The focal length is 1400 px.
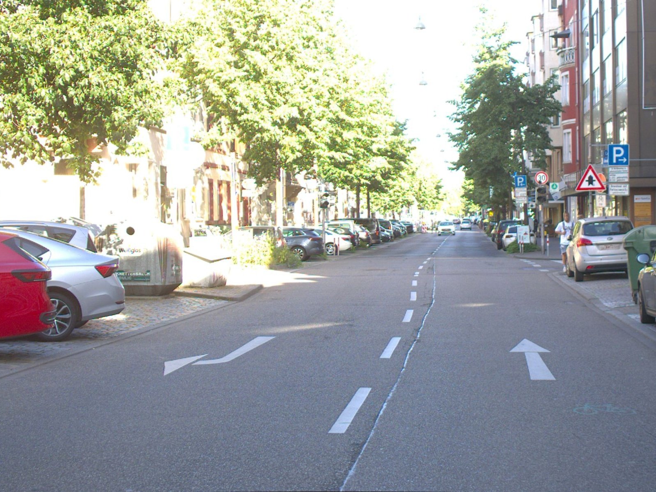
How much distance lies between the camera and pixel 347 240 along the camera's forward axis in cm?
6627

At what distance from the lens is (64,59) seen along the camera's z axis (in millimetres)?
24367

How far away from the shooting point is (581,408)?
11906mm

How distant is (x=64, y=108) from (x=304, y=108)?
29792mm

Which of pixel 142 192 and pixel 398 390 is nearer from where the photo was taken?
pixel 398 390

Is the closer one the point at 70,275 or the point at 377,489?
the point at 377,489

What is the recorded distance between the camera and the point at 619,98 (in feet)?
236

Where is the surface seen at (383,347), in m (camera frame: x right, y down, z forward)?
(0.70, 1.27, 17.72)

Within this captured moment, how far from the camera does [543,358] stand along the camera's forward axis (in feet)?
53.0

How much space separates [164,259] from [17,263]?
13124 mm

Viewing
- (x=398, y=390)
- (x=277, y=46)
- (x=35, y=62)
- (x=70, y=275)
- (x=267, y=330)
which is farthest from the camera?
(x=277, y=46)

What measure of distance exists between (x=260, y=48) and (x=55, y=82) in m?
28.0

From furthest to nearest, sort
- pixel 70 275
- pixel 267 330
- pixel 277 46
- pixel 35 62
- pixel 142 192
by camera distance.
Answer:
pixel 142 192, pixel 277 46, pixel 35 62, pixel 267 330, pixel 70 275

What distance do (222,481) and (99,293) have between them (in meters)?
10.1

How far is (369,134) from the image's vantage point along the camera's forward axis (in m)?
74.3

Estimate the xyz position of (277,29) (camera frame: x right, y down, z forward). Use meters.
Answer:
(-1.79, -7.66, 49.95)

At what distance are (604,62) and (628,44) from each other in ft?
39.6

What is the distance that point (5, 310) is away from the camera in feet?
49.2

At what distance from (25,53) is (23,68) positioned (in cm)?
314

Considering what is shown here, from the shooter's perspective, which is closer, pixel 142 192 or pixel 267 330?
pixel 267 330

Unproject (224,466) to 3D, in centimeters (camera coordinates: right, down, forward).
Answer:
(-66, 139, 890)

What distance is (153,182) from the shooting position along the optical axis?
56.1m

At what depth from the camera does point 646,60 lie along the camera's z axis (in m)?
59.9
